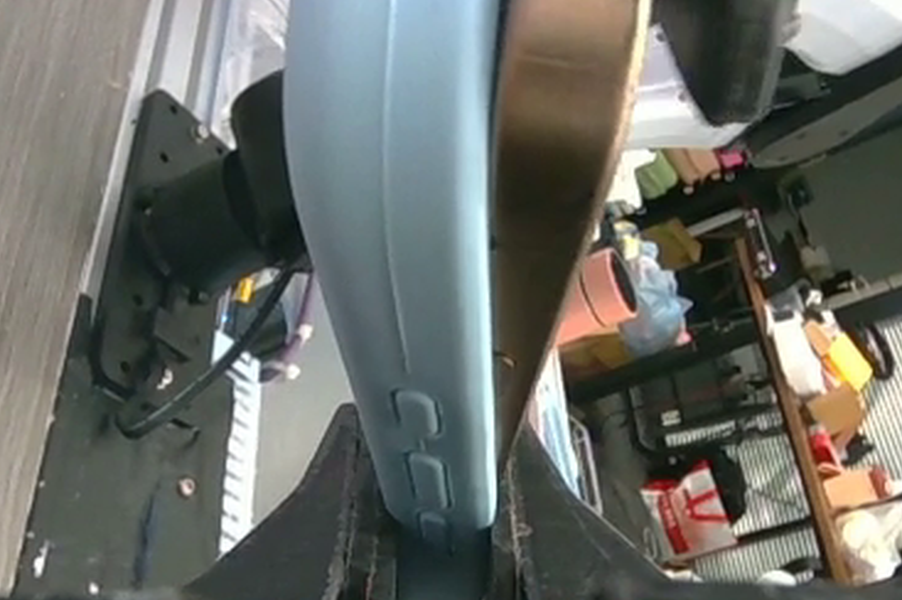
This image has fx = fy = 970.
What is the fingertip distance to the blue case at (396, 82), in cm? 9.4 cm.
